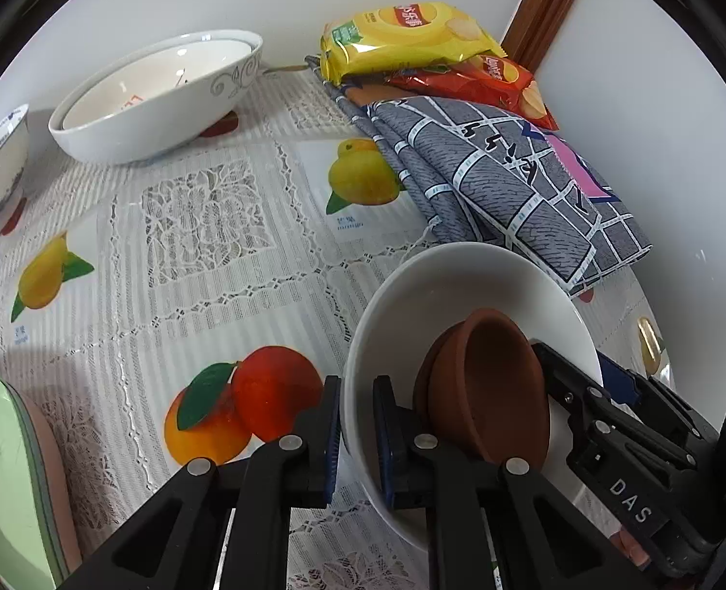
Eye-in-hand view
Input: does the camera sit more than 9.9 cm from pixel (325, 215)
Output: yes
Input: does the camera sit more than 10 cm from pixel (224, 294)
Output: yes
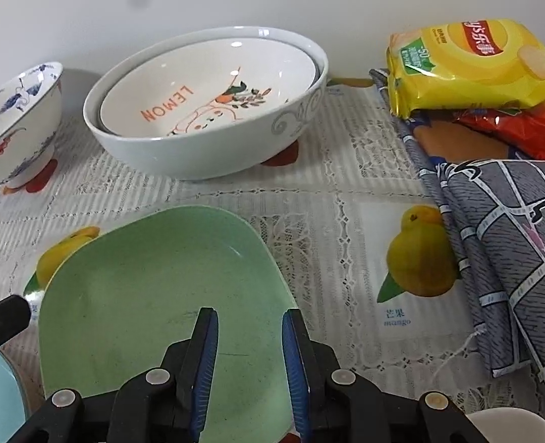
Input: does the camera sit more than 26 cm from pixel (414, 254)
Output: no
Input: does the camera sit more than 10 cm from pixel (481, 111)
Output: yes
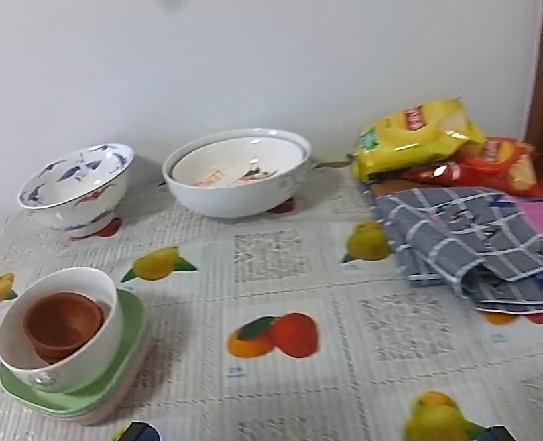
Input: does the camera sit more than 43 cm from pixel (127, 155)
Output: yes
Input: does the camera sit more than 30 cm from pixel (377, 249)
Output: yes
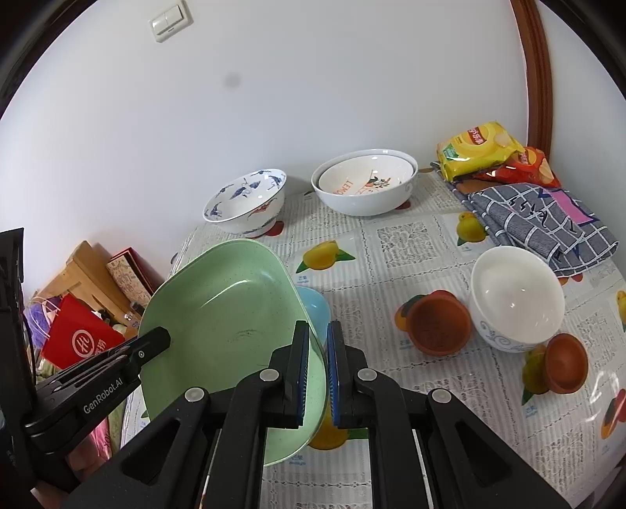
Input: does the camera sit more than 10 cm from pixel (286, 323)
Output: yes
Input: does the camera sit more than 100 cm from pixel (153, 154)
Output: no
